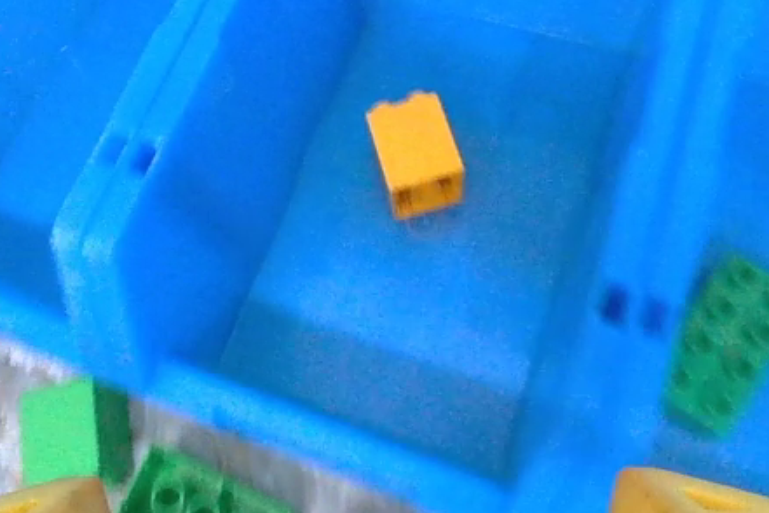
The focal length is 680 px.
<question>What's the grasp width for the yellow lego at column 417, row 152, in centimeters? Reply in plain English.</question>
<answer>From the image, the width of the yellow lego at column 417, row 152 is estimated at 3.1 cm.</answer>
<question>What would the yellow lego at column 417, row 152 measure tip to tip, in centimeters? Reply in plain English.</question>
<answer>The object referred to as the yellow lego at column 417, row 152 is roughly 4.8 cm long.</answer>
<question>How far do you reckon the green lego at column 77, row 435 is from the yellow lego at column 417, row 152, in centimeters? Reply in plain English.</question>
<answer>The straight-line distance between the green lego at column 77, row 435 and the yellow lego at column 417, row 152 is 17.5 cm.</answer>
